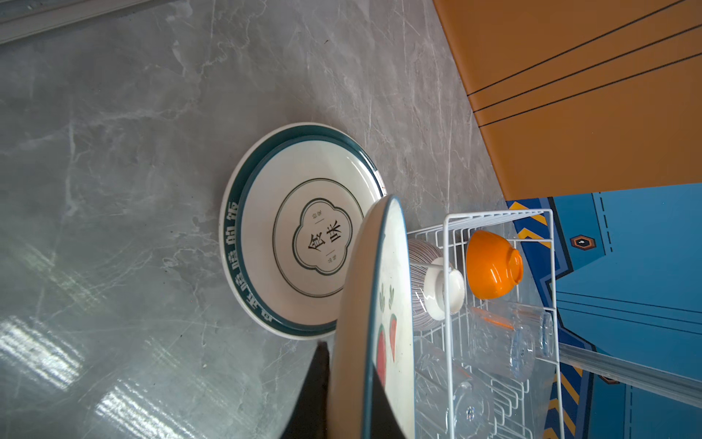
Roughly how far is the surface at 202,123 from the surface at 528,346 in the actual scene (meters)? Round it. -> 0.47 m
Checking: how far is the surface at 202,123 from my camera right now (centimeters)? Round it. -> 22 cm
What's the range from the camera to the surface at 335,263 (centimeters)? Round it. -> 27 cm
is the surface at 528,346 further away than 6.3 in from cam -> yes
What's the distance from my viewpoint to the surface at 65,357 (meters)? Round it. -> 0.16 m
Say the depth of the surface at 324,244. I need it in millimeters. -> 265 mm
